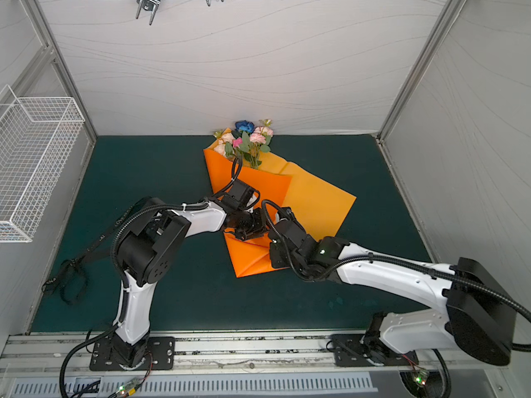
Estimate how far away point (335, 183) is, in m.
1.099
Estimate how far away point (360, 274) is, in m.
0.545
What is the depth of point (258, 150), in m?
1.166
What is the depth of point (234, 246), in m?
0.912
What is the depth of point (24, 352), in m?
0.766
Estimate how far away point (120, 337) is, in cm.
63.6
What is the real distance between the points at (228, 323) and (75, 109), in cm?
68.9
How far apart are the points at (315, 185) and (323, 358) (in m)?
0.541
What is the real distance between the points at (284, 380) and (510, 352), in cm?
47.0
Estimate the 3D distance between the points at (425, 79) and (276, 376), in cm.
101.8
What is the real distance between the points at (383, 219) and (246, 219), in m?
0.491
